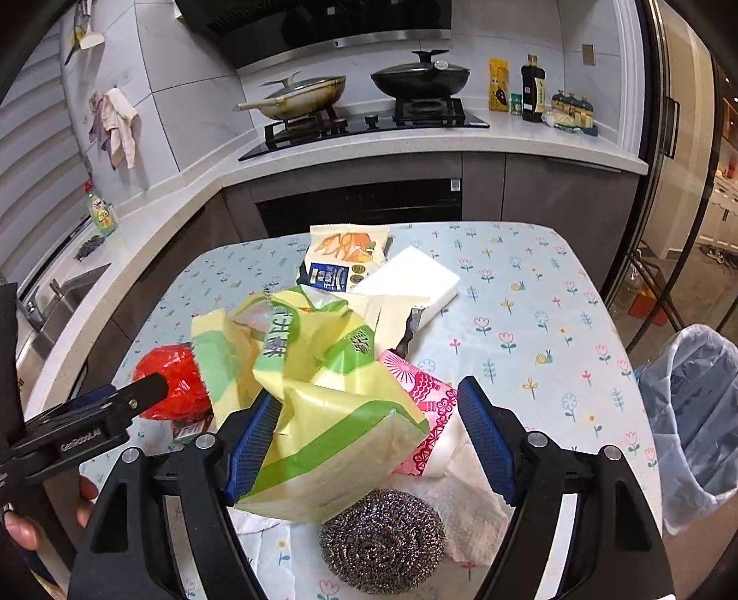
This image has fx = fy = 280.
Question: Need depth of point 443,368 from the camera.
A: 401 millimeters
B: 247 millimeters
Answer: B

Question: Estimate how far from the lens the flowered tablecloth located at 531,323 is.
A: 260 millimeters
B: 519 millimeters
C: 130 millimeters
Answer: A

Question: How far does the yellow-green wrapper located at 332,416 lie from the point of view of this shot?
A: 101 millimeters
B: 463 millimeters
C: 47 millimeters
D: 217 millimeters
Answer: A

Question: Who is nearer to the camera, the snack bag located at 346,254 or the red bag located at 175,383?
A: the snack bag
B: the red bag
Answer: B

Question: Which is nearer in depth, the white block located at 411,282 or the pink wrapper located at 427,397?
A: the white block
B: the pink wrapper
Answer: B

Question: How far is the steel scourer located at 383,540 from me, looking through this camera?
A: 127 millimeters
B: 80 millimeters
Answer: A

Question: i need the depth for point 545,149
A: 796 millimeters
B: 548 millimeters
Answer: B

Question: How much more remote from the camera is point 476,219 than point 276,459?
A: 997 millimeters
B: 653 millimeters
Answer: B

